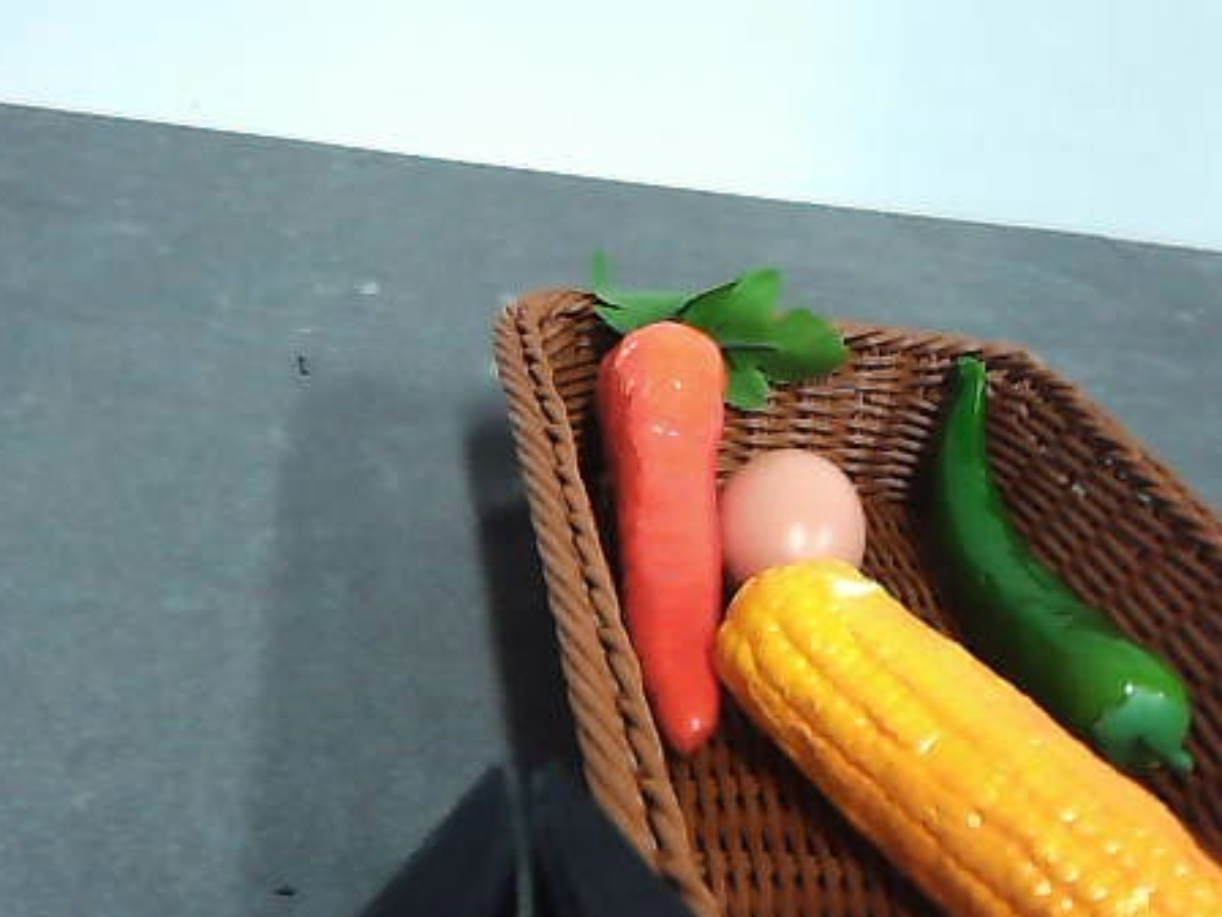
* **spatial distance the red-orange carrot at (659, 379) to the green pepper at (1035, 629):** 0.12 m
* **3D dist the corn at (1024, 834) to the brown wicker basket at (744, 839):** 0.07 m
* **camera depth of the red-orange carrot:** 0.36 m
* **width (the red-orange carrot):** 0.03 m
